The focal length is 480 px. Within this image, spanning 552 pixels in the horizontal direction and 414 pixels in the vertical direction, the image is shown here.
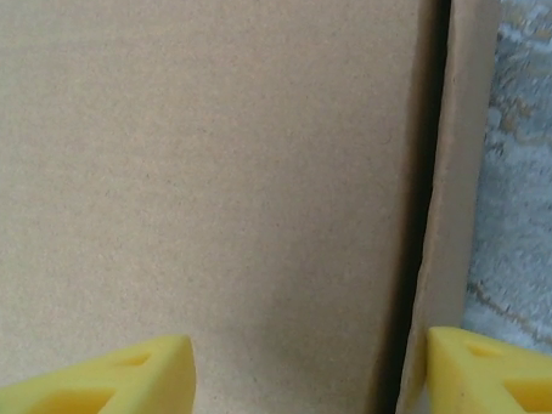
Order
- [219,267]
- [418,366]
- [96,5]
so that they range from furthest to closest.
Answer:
[96,5] > [219,267] > [418,366]

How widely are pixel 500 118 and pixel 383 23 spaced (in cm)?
5.9

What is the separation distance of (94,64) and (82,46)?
0.010m

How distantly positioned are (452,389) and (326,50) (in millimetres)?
74

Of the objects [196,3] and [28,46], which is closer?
[196,3]

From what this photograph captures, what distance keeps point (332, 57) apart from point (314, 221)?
3.7 cm

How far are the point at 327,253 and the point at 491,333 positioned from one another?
67 mm

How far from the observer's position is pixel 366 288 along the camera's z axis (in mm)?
98

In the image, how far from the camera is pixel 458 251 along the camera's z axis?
11.4cm

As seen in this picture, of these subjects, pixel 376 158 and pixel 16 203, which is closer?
pixel 376 158

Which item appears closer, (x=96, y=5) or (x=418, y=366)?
(x=418, y=366)

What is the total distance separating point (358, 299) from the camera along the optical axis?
9.9cm

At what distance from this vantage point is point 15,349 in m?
0.161

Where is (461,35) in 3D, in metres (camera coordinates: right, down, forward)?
(0.038, -0.035, 0.094)

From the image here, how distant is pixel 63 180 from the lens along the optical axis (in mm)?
154

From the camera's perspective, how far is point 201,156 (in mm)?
124

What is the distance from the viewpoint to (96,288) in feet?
0.465

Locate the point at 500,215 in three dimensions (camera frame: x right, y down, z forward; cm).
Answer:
(6.6, 0.3, 13.6)

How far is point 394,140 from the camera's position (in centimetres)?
9.7

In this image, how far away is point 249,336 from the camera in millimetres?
112

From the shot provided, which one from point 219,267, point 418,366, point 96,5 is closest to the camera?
point 418,366

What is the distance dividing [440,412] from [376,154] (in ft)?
0.164

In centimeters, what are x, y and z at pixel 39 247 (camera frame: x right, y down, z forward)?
(-7.6, 1.3, 15.8)
